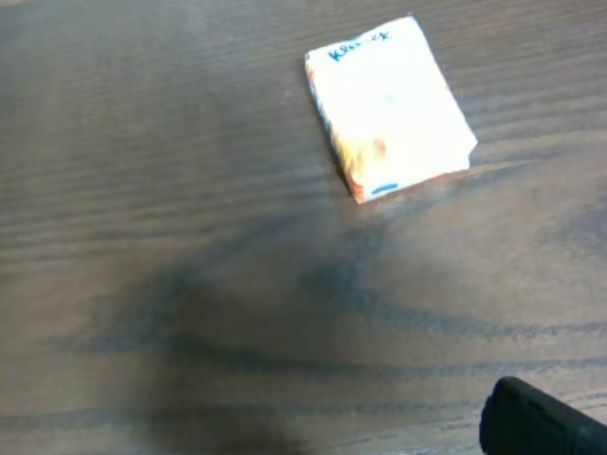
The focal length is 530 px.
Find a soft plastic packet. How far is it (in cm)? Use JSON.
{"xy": [397, 129], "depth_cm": 22.5}
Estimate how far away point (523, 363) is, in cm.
20.7
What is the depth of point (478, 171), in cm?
23.8
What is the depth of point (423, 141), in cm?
22.4
